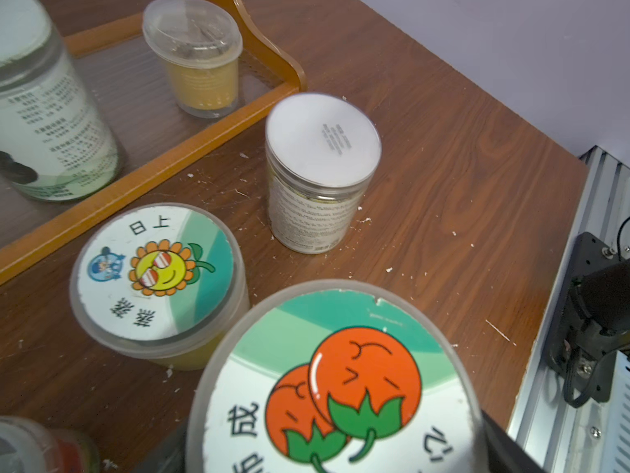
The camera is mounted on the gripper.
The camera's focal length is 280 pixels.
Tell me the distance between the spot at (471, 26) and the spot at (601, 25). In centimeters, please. Around 16.8 cm
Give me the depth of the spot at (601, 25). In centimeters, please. Around 36.0 cm
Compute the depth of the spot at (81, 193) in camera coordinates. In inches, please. Around 9.5 in
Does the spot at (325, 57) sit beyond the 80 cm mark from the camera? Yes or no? No
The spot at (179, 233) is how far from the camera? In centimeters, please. Around 16.8 cm
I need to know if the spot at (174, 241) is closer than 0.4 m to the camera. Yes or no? Yes
